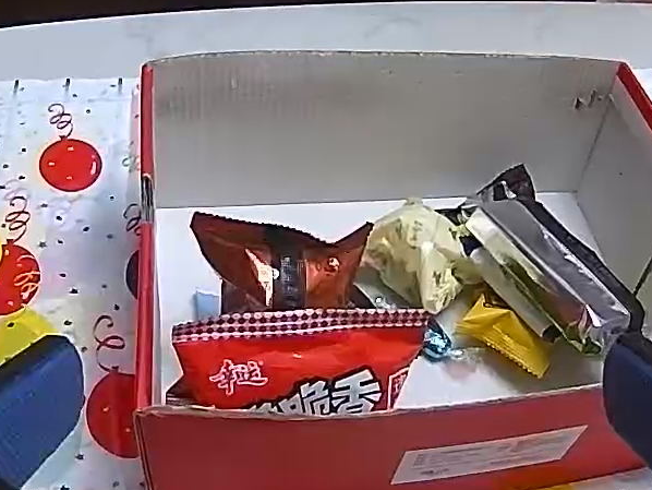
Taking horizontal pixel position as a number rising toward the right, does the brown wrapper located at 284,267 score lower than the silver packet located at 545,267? Yes.
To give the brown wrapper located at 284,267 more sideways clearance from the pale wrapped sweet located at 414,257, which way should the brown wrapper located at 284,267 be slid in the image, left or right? Left.
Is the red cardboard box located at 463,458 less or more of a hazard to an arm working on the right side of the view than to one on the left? More.
